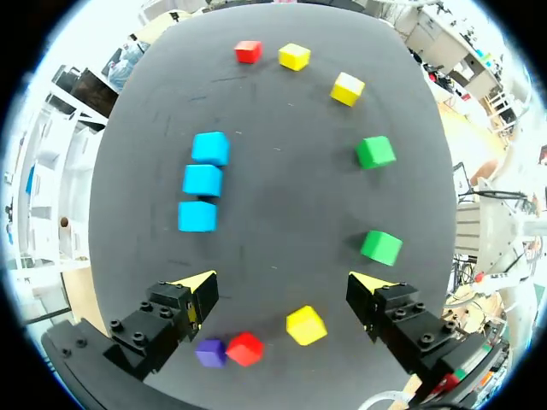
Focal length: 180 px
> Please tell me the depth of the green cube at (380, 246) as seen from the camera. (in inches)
~6.4 in.
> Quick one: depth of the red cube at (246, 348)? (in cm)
~15.7 cm.
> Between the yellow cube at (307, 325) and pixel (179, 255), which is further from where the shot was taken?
Pixel (179, 255).
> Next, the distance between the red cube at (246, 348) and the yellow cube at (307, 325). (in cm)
~7.7 cm.
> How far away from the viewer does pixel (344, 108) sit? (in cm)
~20.6 cm.
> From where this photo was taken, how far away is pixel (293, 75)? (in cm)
~21.1 cm.
